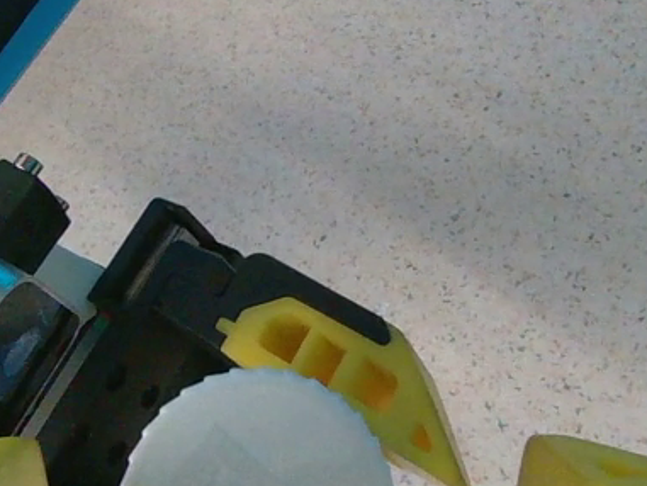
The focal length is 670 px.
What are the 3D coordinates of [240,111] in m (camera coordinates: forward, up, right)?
(0.503, 0.101, -0.064)

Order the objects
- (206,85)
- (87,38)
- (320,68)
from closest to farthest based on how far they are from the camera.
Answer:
1. (320,68)
2. (206,85)
3. (87,38)

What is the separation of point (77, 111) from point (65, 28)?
112 mm

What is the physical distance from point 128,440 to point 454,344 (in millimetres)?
248

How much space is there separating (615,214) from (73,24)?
51.9 cm

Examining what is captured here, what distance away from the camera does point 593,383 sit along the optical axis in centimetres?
34.7

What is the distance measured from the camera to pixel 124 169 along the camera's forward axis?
53.4 centimetres

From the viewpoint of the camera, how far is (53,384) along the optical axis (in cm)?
15.5

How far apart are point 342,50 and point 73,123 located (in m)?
0.260

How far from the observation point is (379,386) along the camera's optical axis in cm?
15.3

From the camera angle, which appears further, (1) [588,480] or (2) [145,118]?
(2) [145,118]

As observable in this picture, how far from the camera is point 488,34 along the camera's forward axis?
17.21 inches

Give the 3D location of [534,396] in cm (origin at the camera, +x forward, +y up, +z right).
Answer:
(35.5, -7.9, 10.8)

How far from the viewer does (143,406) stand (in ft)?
0.549

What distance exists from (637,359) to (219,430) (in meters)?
0.304

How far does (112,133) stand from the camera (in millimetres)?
555

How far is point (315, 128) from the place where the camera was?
1.538 ft

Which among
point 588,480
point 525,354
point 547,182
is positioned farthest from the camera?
point 547,182

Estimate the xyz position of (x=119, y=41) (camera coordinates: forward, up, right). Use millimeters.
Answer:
(591, 185, -187)

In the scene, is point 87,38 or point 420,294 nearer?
point 420,294

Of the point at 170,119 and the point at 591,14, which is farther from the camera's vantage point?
the point at 170,119

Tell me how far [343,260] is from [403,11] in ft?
0.611

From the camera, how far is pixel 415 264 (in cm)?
40.5
